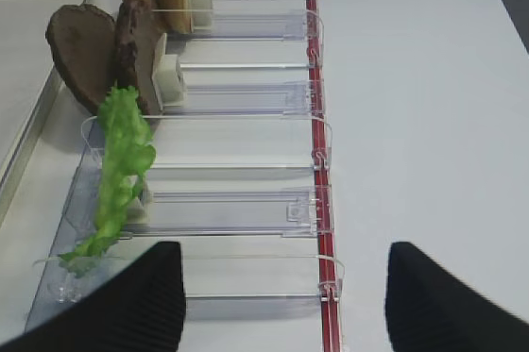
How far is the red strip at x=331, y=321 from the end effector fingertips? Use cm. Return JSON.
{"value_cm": 17.9}
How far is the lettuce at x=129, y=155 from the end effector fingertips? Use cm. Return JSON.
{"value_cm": 15.4}
